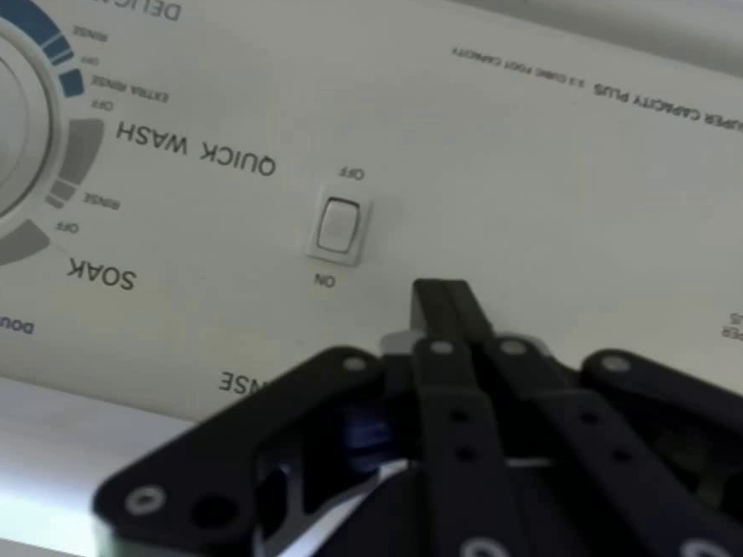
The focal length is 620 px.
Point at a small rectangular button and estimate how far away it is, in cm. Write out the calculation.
Pixel: (338, 229)
Edge pixels: (331, 251), (345, 200)
Span in pixels = √((345 - 331)² + (251 - 200)²) = 53 px
Actual span ≈ 1.6 cm
Depth = focal length × actual span / span in pixels = 620 × 1.6 / 53 = 18.7 cm
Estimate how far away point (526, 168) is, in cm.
19.1
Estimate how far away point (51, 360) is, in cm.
17.8
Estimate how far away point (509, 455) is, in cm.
11.0
